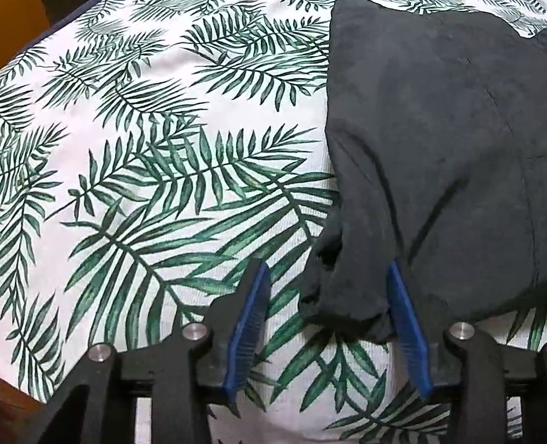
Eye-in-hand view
What is the depth value of pixel x=525, y=121? (Unit: cm)
Answer: About 15.5 centimetres
Which is at a greater distance from the camera, pixel x=525, y=236 or pixel x=114, y=299?
Answer: Pixel x=114, y=299
Find the distance between pixel x=521, y=223 and the camera. (Unit: cm)
Answer: About 11.7 centimetres
Which is the more faraway one, pixel x=78, y=33 or pixel x=130, y=166?
Answer: Pixel x=78, y=33
From where this photo was taken, how far away is pixel x=189, y=139? (Unit: cm)
Answer: About 20.3 centimetres
